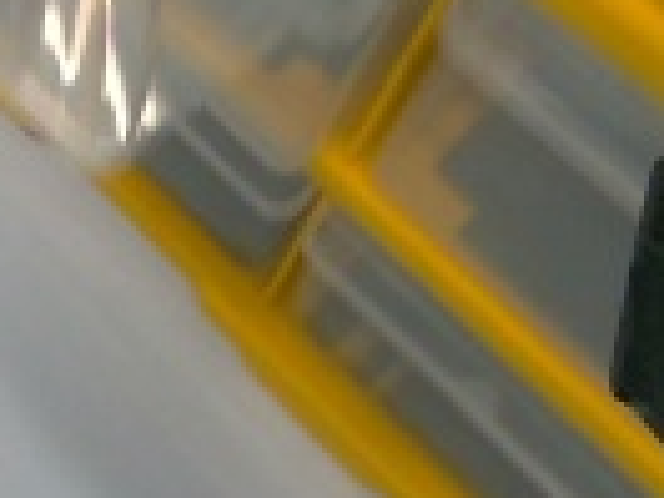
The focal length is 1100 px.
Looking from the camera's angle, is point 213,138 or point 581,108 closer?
point 581,108

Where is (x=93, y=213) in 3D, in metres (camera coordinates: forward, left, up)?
(0.382, 0.085, 0.012)

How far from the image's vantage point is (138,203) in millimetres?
364

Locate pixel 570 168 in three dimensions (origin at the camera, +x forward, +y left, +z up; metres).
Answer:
(0.234, -0.046, 0.017)

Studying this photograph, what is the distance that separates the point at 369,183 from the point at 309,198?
21 millimetres

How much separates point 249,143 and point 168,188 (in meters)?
0.076

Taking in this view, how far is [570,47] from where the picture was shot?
212 mm

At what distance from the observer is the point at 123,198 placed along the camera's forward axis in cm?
36.7

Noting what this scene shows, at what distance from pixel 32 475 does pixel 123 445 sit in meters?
0.031

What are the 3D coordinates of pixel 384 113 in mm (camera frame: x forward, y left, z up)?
(254, -11, 31)

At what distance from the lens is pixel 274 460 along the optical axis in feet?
1.196

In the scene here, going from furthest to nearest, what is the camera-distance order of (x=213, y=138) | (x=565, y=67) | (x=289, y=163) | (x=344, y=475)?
(x=344, y=475) > (x=213, y=138) > (x=289, y=163) > (x=565, y=67)

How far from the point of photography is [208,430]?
363mm

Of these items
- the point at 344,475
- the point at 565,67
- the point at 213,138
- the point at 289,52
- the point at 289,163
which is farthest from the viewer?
the point at 344,475

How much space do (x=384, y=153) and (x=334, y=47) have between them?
0.114 ft

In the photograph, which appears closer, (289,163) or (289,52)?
(289,52)

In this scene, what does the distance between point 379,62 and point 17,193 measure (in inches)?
7.19

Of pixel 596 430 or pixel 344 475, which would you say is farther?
pixel 344 475

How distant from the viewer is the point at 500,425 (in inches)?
11.77

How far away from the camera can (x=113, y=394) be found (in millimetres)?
358

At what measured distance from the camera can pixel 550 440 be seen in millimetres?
290

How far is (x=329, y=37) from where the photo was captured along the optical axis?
0.776 feet

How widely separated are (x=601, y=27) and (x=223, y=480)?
21.0 centimetres
